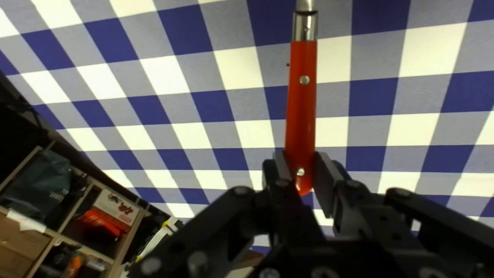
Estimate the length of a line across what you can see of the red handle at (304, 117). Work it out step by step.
True size: about 1.6 cm
Opposite edges: (286, 117), (315, 118)
Apparent size = sqrt((315 - 286)^2 + (118 - 117)^2) = 29 px
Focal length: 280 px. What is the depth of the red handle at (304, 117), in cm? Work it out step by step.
Distance from the camera = focal length * true size / apparent size = 280 * 1.6 / 29 = 15.4 cm
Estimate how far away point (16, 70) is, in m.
0.336
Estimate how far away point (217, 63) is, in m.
0.280
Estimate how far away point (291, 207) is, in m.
0.104
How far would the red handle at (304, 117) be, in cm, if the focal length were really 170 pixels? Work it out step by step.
Distance from the camera = focal length * true size / apparent size = 170 * 1.6 / 29 = 9.4 cm
